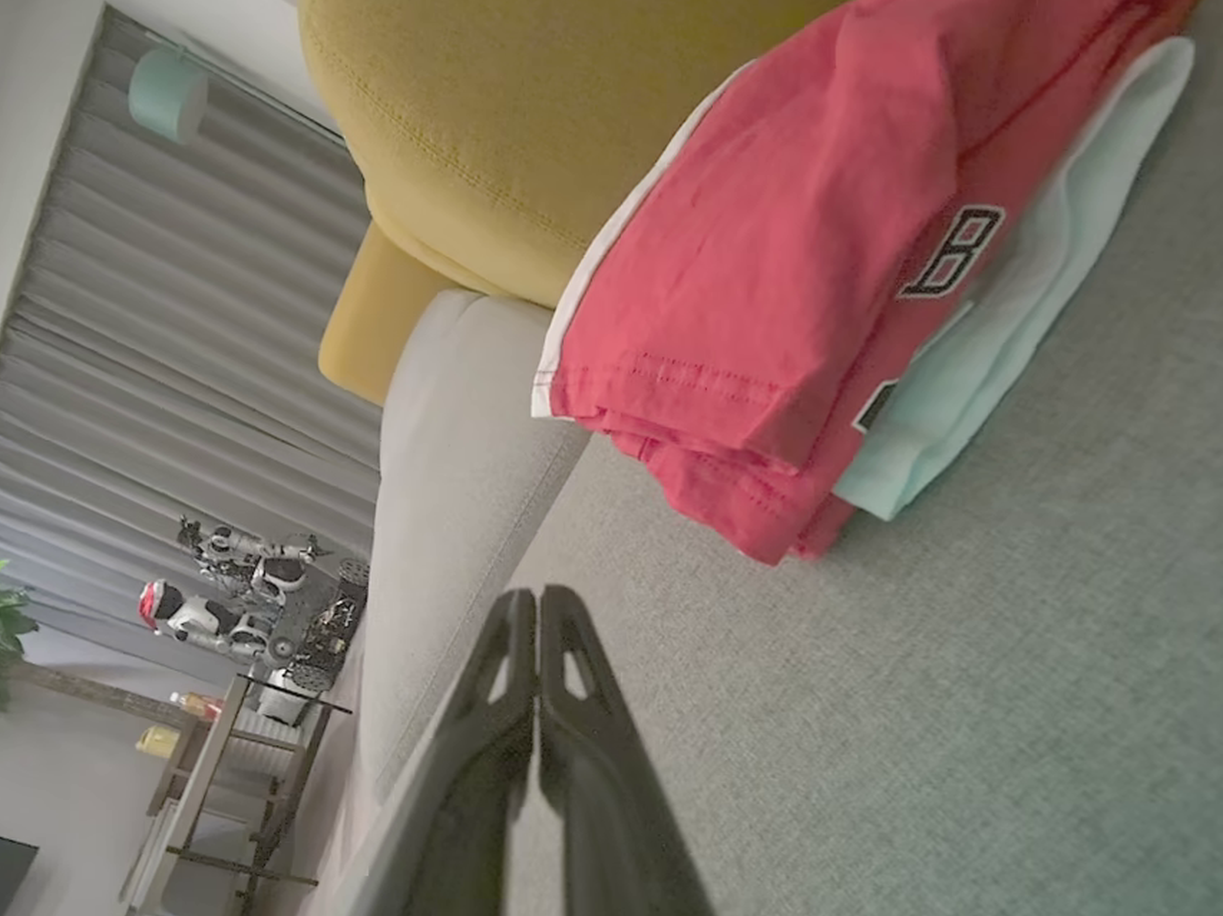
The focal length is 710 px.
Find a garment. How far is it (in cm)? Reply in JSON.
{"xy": [971, 359], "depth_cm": 17.4}
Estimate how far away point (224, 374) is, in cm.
360.1
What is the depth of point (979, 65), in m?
0.152
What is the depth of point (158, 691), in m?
3.759
